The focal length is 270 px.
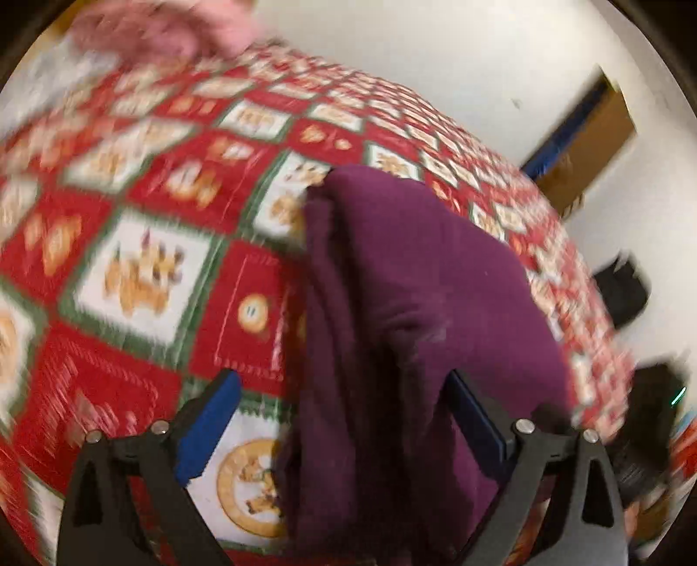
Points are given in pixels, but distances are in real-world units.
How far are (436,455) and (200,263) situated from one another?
6.35 inches

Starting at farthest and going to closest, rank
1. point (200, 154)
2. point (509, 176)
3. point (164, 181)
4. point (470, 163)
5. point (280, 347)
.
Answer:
1. point (509, 176)
2. point (470, 163)
3. point (200, 154)
4. point (164, 181)
5. point (280, 347)

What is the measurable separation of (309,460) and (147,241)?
0.156 meters

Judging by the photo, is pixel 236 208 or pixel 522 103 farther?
pixel 522 103

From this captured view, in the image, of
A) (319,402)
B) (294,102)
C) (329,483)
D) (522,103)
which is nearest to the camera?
(329,483)

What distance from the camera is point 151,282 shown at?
0.123 metres

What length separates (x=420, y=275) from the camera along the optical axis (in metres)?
0.139

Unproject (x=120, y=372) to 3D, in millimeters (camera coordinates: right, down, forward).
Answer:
(-108, 37, 93)

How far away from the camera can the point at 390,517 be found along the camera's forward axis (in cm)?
8.8

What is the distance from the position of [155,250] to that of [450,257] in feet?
0.604

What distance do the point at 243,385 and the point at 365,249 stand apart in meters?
0.095

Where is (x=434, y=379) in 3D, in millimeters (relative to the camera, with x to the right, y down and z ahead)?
(40, 35, 105)

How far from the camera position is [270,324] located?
5.65 inches

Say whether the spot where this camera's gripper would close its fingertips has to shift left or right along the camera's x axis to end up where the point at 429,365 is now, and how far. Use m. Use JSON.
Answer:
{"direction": "right", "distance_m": 0.038}

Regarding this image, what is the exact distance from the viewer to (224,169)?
0.644 feet

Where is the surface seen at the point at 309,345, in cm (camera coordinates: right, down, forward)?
(-1.6, 2.4, 13.4)

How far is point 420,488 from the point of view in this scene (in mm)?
91

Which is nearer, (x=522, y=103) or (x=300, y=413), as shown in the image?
(x=300, y=413)

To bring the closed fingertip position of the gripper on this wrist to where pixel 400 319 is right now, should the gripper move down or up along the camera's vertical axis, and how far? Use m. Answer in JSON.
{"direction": "up", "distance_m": 0.024}

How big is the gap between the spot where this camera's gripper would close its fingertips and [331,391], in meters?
0.015

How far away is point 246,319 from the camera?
139mm

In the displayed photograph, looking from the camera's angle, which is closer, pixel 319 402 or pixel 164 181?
pixel 319 402

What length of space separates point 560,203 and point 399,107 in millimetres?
2237

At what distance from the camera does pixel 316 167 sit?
253 millimetres

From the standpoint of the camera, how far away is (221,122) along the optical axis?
23.9cm

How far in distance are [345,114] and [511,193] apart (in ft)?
1.773

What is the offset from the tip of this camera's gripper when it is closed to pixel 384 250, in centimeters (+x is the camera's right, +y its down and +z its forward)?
(2.4, -6.0, 1.2)
